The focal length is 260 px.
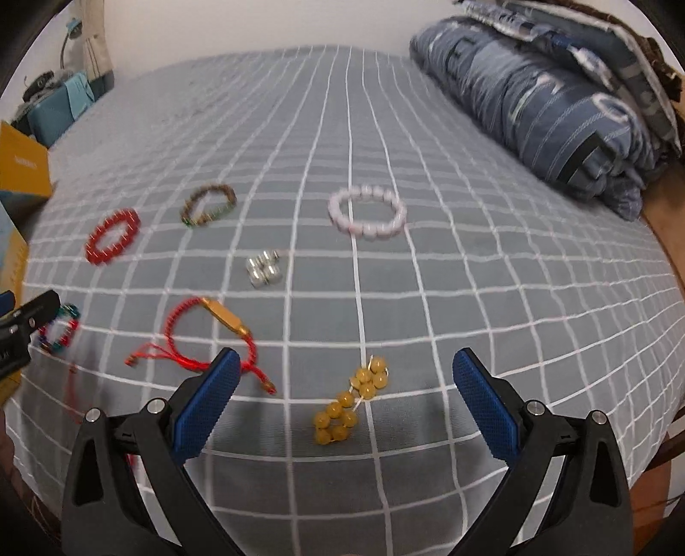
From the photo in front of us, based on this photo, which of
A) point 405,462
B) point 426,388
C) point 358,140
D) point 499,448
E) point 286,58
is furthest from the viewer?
point 286,58

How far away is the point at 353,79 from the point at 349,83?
0.04m

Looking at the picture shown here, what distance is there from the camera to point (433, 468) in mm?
120

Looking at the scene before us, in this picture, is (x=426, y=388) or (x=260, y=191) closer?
(x=426, y=388)

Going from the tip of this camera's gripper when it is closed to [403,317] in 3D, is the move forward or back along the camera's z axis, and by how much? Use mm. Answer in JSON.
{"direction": "forward", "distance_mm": 52}

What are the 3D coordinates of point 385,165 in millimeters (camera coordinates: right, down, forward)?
(44, -141, 306)

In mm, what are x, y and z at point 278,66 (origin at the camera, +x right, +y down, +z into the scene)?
(-232, -689, 629)

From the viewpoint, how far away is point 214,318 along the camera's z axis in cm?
16.3

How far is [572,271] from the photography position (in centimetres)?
22.0

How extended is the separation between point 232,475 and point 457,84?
0.84 m

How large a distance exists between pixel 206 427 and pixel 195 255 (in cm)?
15.9

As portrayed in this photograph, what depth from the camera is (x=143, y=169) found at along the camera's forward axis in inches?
10.86

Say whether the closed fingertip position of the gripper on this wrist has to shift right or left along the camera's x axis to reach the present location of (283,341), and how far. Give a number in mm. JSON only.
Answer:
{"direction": "left", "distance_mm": 43}

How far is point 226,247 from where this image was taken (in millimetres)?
199

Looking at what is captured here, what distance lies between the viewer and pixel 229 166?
0.910ft

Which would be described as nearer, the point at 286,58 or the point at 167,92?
the point at 167,92

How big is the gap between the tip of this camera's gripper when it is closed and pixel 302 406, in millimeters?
50

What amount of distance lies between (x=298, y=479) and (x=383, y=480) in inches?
1.85

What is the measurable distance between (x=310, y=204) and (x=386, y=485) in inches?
9.15

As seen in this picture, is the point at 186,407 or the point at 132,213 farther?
the point at 132,213

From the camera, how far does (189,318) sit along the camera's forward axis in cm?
15.9

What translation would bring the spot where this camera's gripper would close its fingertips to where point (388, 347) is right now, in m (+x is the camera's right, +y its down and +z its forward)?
(0.025, 0.009, 0.039)

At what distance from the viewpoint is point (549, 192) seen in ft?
1.10

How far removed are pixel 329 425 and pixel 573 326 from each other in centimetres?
23.2

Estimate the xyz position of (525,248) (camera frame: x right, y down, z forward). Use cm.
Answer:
(18.5, -3.1, 23.1)

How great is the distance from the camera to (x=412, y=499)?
10.7cm

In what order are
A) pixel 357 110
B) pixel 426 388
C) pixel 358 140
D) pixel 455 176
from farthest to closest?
pixel 357 110
pixel 358 140
pixel 455 176
pixel 426 388
